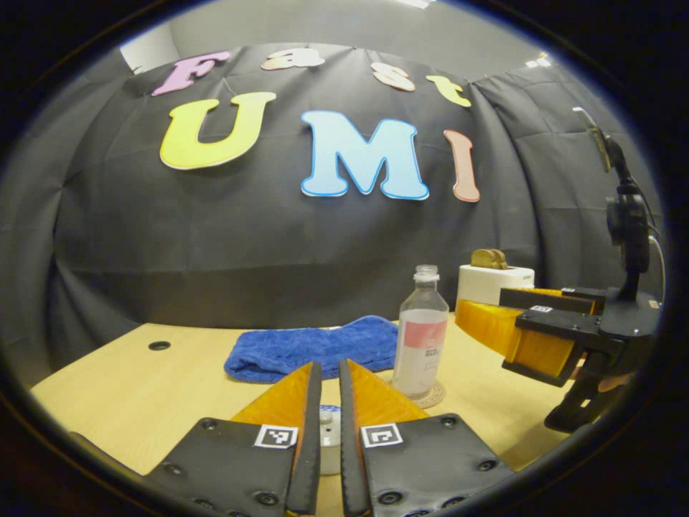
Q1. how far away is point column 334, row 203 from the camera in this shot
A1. Maybe 58 centimeters.

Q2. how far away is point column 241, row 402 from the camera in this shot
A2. Maybe 24 centimeters.

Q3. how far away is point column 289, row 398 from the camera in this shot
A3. Maybe 9 centimeters.

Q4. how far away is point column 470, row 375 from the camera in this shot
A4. Maybe 29 centimeters.

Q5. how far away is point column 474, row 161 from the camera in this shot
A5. Maybe 69 centimeters.

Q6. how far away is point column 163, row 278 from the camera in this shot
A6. Maybe 48 centimeters.

